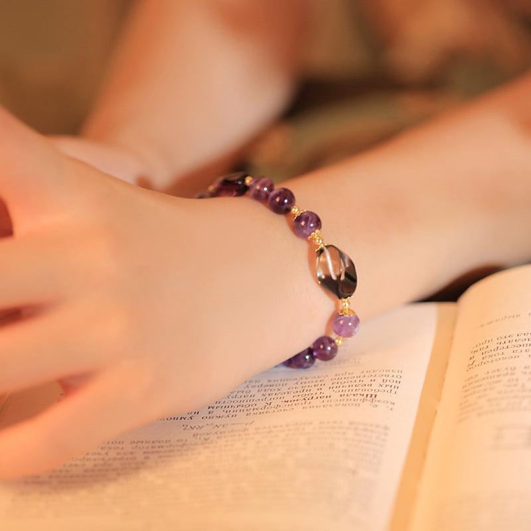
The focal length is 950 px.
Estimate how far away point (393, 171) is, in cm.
31.8
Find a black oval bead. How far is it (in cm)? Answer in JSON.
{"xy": [336, 271], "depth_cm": 28.0}
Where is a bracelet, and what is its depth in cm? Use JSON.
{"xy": [326, 258], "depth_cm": 28.0}
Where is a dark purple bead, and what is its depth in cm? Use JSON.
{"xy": [230, 184], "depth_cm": 29.8}
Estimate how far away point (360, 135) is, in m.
0.39
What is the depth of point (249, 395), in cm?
27.3
